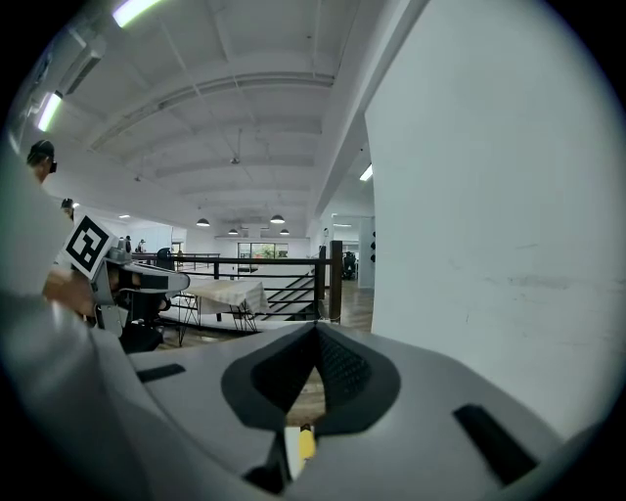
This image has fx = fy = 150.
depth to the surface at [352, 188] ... 445.2cm
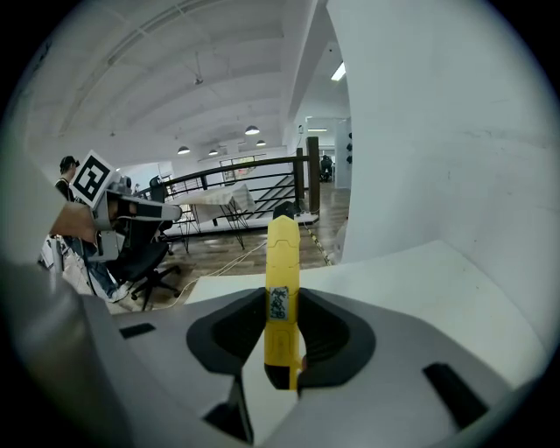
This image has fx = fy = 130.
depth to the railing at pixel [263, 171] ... 209.2cm
